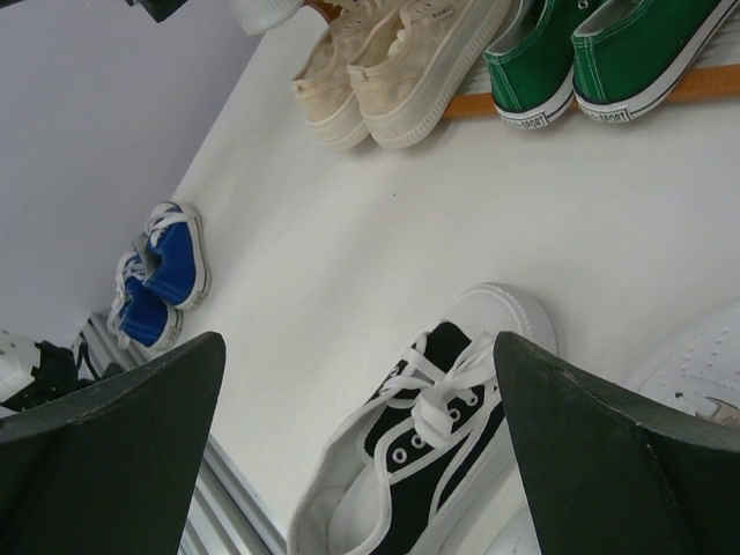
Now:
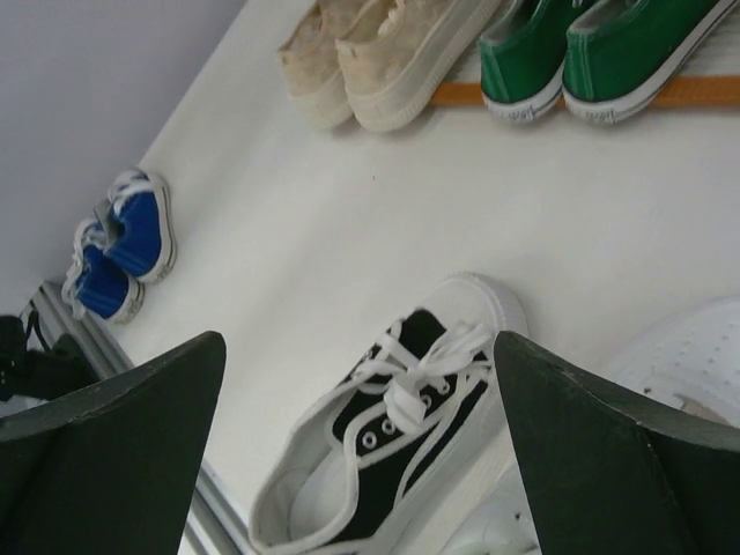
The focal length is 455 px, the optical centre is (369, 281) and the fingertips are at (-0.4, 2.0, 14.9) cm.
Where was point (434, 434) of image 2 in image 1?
[464, 447]
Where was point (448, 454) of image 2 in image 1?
[480, 467]
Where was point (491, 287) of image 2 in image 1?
[515, 296]
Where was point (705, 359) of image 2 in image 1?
[738, 359]
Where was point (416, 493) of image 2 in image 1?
[451, 507]
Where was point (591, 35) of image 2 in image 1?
[597, 37]
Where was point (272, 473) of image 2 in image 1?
[307, 491]
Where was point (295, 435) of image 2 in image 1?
[327, 453]
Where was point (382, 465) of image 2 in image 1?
[413, 480]
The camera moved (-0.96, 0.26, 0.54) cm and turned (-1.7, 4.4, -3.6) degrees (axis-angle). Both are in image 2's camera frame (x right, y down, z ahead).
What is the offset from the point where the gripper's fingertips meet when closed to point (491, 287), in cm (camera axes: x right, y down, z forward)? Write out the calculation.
Same point in image 1: (515, 296)
Lens distortion: small
Without the rotation = (515, 296) rotated by (1.7, -4.4, 3.6) degrees = (476, 290)
Shift in x = 476 − 491 = -15 px
Pixels from centre = 476 − 369 = 107 px
Depth = (focal length × move right − pixels from centre × move ahead) ÷ shift = (455 × (-0.96) − 107 × 0.54) ÷ (-15) = (-436.8 − 57.78) ÷ (-15) = -494.58 ÷ (-15) = 33.0 cm
Right of the camera = (x − centre x) × depth ÷ focal length = (491 − 369) × 33.0 ÷ 455 = 8.8 cm
Down from the camera = (y − centre y) × depth ÷ focal length = (287 − 281) × 33.0 ÷ 455 = 0.4 cm
Offset = (right, down, depth) − fingertips = (8.8, 0.4, 33.0) − (-0.4, 2.0, 14.9) = (9.2, -1.6, 18.1) cm
Between the fingers? no
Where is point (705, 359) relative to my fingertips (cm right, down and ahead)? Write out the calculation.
Same point in image 1: (738, 359)
Lens distortion: small
Without the rotation = (738, 359) rotated by (1.7, -4.4, 3.6) degrees = (677, 362)
Shift in x = 677 − 705 = -28 px
Pixels from centre = 677 − 369 = 308 px
Depth = (focal length × move right − pixels from centre × move ahead) ÷ shift = (455 × (-0.96) − 308 × 0.54) ÷ (-28) = (-436.8 − 166.32) ÷ (-28) = -603.12 ÷ (-28) = 21.5 cm
Right of the camera ≈ 16.1 cm
Down from the camera ≈ 3.7 cm
Offset = (right, down, depth) − fingertips = (16.1, 3.7, 21.5) − (-0.4, 2.0, 14.9) = (16.5, 1.7, 6.6) cm
Between the fingers? no
